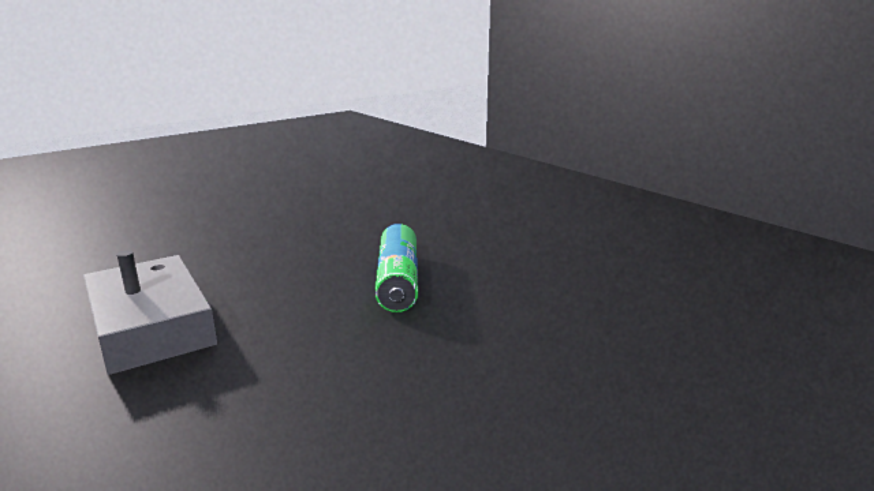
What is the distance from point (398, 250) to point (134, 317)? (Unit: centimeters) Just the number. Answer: 13
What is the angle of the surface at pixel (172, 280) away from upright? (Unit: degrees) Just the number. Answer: 90
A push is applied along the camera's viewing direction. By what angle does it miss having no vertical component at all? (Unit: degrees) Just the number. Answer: 23
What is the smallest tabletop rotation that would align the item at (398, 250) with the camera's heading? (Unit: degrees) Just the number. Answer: 2
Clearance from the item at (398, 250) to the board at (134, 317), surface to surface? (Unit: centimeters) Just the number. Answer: 8
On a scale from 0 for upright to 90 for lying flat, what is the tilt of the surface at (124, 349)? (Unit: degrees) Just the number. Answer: 0
